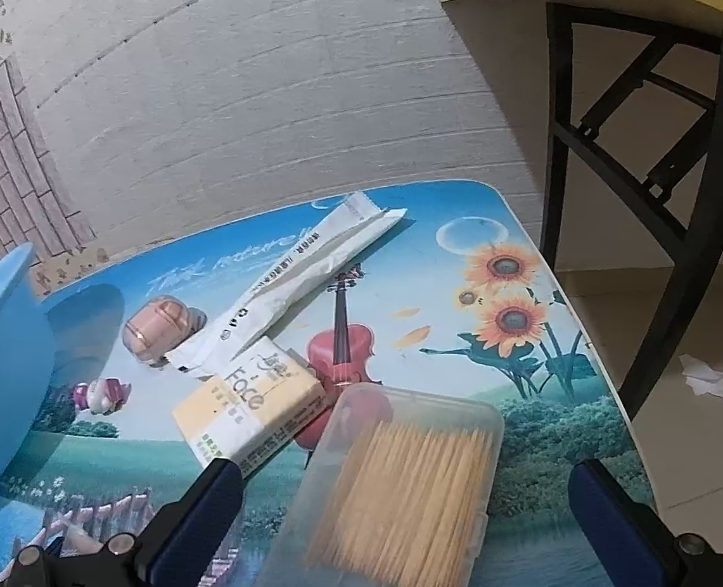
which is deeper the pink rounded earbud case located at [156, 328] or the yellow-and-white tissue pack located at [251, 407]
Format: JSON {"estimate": "pink rounded earbud case"}
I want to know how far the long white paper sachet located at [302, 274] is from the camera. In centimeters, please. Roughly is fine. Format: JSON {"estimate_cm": 24}
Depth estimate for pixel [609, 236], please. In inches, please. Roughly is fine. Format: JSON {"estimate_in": 31}
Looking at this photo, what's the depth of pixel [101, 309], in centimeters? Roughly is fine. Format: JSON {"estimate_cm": 31}
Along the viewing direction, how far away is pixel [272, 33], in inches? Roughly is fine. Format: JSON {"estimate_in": 22}
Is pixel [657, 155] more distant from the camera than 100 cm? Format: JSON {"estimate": false}
